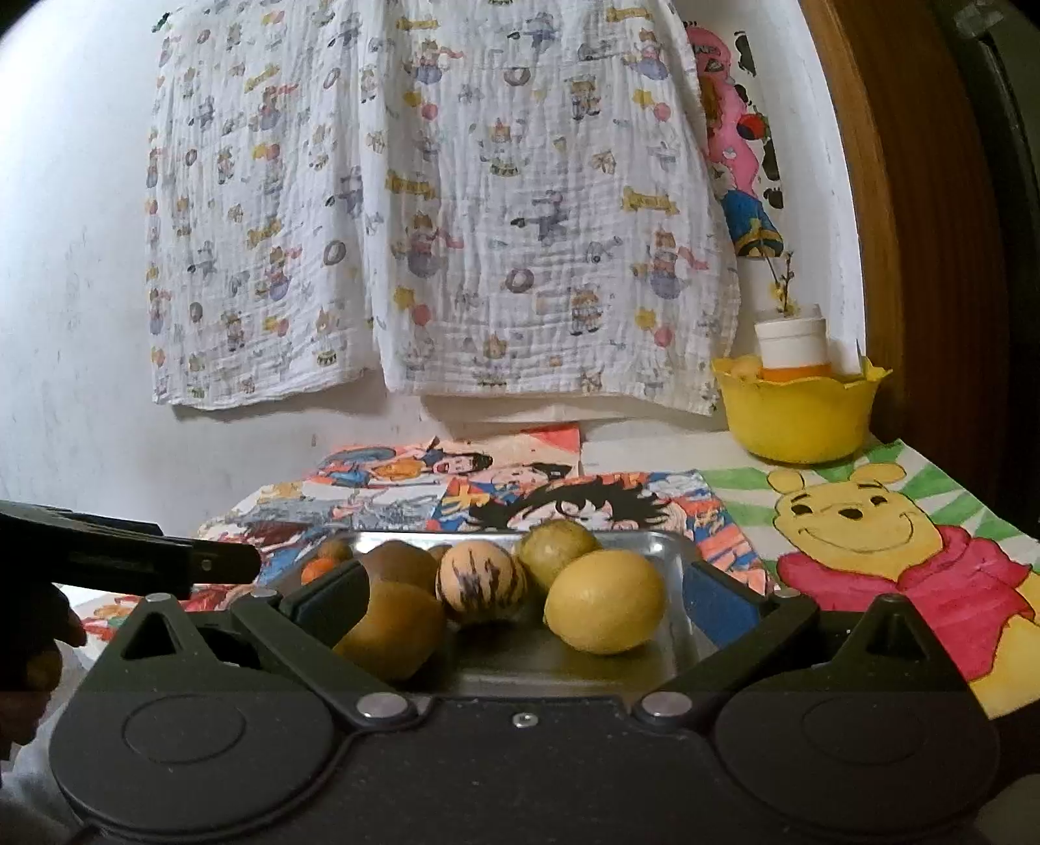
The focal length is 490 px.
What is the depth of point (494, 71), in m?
0.51
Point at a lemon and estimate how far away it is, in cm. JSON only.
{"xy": [604, 606], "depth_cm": 22.4}
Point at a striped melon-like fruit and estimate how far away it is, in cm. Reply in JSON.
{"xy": [481, 585], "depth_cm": 26.1}
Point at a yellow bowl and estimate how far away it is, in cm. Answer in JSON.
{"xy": [803, 420], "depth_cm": 42.0}
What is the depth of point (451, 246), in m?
0.58
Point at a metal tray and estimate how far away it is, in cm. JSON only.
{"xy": [511, 658], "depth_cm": 24.7}
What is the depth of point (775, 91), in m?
0.47
